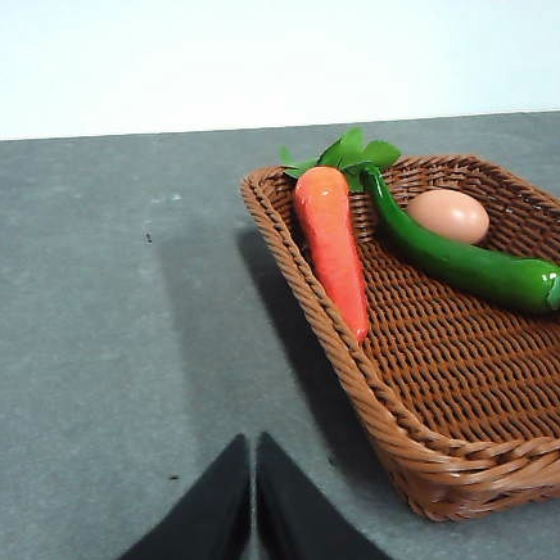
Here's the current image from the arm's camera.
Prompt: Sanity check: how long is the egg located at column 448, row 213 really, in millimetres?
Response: It's 54 millimetres long.

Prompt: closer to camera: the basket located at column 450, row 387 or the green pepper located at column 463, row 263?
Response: The basket is in front.

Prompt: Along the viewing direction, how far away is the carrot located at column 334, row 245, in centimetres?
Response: 35.9 centimetres from the camera.

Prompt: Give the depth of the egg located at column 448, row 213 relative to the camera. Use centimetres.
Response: 40.7 centimetres, roughly.

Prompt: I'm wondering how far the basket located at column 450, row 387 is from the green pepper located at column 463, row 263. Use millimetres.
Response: About 100 millimetres, straight-line.

